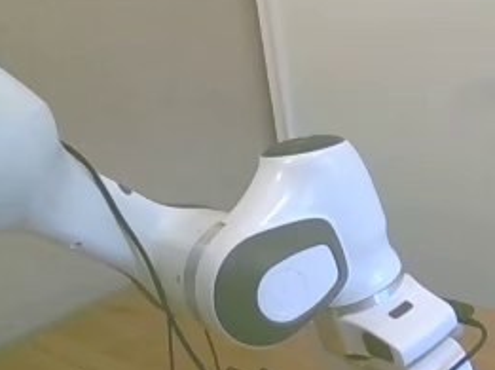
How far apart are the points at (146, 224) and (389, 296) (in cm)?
20.5
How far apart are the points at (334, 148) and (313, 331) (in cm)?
21.4
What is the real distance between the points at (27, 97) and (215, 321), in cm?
20.2
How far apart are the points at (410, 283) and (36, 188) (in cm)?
30.7
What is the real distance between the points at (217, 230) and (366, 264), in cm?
12.3
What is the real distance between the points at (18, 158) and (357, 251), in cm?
26.4
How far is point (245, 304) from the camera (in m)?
0.52
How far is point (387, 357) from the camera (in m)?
0.57
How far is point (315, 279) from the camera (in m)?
0.54
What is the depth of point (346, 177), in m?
0.57
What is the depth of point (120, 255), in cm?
58.9
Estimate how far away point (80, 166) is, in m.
0.56
